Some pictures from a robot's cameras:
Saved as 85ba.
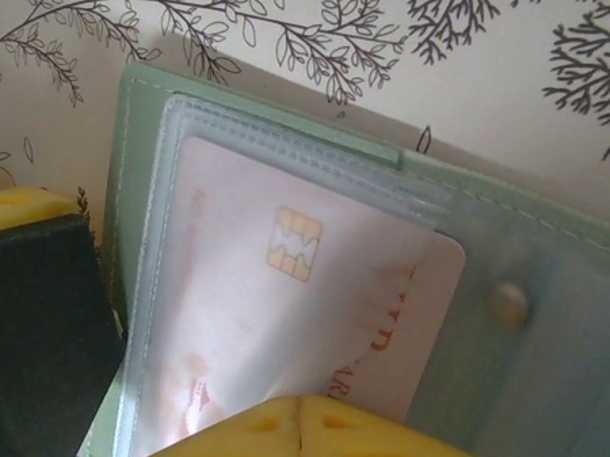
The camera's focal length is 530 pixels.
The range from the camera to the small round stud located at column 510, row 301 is 7.9 cm.
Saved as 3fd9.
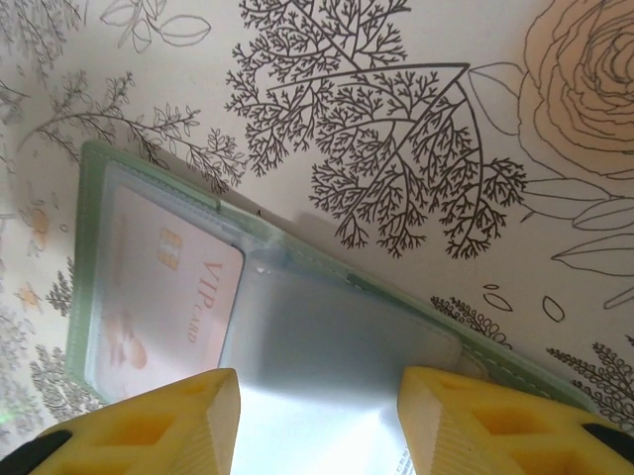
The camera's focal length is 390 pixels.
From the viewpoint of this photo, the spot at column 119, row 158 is 12.6 cm away.
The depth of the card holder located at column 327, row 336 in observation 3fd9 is 9.9 cm.
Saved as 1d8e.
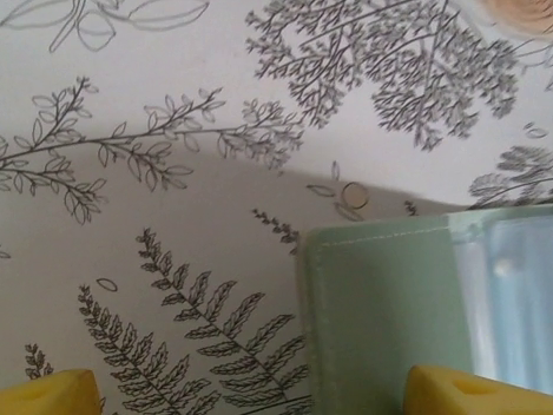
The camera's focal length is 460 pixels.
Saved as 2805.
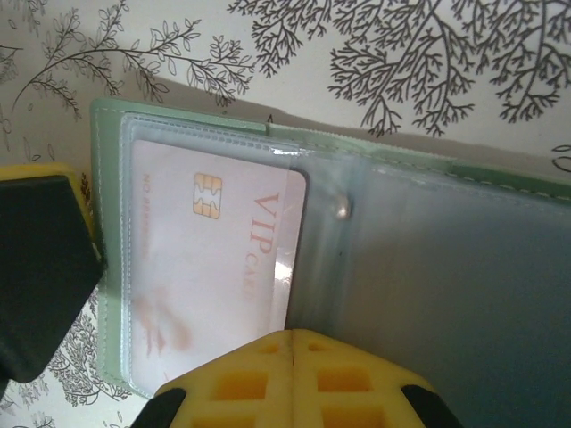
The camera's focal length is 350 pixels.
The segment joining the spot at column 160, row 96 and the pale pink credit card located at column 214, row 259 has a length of 5.4 cm.
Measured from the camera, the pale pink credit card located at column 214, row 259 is 10.2 cm away.
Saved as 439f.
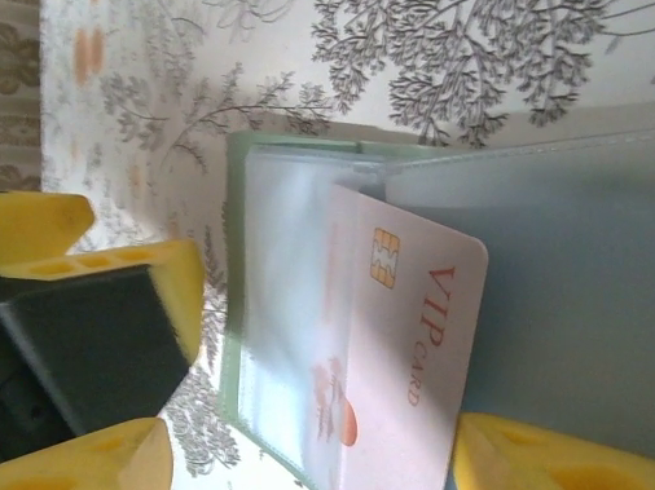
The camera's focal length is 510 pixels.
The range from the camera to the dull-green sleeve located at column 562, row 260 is 9.2 cm.
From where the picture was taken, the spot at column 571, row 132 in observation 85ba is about 7.3 cm away.
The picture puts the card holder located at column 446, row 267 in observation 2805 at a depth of 7.5 cm.
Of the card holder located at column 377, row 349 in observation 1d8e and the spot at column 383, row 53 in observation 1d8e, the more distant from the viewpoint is the spot at column 383, row 53 in observation 1d8e.
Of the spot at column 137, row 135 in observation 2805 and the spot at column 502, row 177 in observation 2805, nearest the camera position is the spot at column 502, row 177 in observation 2805.
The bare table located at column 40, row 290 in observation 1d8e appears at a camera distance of 10.4 cm.
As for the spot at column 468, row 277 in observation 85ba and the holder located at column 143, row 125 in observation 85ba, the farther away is the holder located at column 143, row 125 in observation 85ba.
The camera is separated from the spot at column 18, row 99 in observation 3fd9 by 16.3 cm.
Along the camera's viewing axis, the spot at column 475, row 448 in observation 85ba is 8.6 cm out.
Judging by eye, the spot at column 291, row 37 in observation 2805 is 8.5 cm from the camera.
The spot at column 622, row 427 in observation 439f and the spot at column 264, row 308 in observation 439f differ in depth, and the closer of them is the spot at column 622, row 427 in observation 439f.
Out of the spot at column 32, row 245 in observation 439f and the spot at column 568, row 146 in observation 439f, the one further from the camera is the spot at column 32, row 245 in observation 439f.
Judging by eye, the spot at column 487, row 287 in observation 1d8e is 13.4 cm from the camera.
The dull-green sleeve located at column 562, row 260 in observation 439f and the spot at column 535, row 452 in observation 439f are 3.5 cm apart.
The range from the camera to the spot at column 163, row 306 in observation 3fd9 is 12.4 cm.
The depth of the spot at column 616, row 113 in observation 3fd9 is 6.8 cm.
